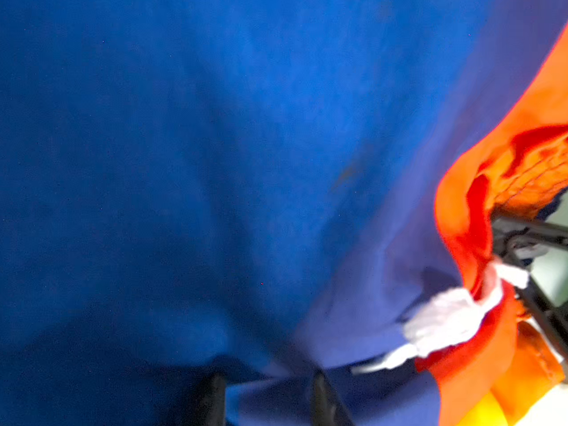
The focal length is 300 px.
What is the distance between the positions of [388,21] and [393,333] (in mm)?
97

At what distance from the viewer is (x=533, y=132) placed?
0.14 m

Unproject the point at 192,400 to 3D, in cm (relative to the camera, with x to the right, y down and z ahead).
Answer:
(-2.6, 5.0, 8.5)

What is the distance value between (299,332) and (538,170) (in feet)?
0.47

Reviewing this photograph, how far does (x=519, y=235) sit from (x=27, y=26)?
196mm

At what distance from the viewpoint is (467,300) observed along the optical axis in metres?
0.12

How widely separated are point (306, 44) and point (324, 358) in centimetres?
9.1

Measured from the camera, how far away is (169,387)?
0.271ft

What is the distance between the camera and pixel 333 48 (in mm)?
64

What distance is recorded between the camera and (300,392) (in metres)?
0.10

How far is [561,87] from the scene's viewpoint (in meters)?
0.13

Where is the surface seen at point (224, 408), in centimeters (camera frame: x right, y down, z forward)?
(-1.7, 5.1, 8.3)

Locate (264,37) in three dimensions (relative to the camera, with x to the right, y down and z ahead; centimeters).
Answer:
(-0.4, -3.2, 5.8)

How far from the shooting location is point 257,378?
0.10 meters

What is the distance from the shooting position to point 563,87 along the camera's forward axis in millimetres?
133

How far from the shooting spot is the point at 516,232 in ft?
0.51

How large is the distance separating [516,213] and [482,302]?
0.08 m
